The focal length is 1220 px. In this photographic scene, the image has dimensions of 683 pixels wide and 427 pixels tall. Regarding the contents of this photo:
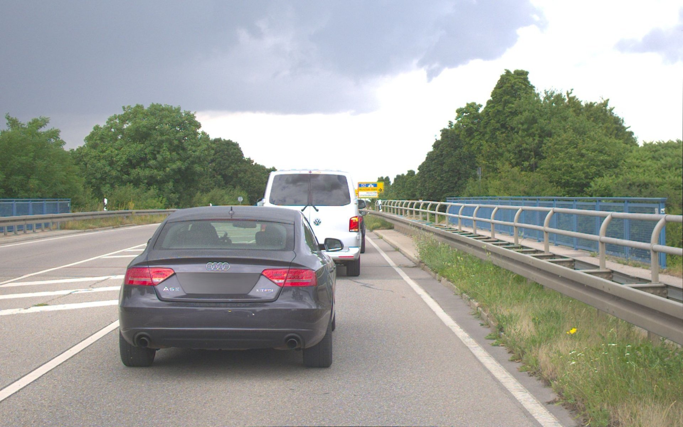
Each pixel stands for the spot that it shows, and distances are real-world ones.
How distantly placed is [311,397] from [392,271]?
49.3 ft

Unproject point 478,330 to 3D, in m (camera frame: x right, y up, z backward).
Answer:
(1.58, -1.36, -13.78)

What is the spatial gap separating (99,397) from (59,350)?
8.93ft

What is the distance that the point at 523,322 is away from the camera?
12.6 m

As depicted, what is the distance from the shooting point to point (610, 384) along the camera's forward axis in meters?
8.16

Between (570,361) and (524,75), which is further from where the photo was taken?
(524,75)

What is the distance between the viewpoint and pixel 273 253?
997 centimetres

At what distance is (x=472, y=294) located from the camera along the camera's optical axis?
17328 millimetres

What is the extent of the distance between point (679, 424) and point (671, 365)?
146 centimetres

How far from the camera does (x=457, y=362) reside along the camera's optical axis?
36.7ft

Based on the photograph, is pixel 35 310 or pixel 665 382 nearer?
pixel 665 382

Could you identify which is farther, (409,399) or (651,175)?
(651,175)

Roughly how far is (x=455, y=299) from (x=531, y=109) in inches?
1594

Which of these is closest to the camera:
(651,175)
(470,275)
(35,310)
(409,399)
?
(409,399)

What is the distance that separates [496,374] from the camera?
10428mm

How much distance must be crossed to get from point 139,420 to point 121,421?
0.12m

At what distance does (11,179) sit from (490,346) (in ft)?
135

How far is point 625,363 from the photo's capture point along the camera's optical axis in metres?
8.70

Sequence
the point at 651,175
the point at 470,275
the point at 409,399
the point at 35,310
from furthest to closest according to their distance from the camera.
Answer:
the point at 651,175
the point at 470,275
the point at 35,310
the point at 409,399

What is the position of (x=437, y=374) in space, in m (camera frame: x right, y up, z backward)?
(0.84, -1.40, -10.42)

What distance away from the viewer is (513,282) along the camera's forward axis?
16.4 m

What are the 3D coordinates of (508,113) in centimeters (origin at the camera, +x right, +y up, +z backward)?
(814, 455, -5864)

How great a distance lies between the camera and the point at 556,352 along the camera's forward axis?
10.5 m
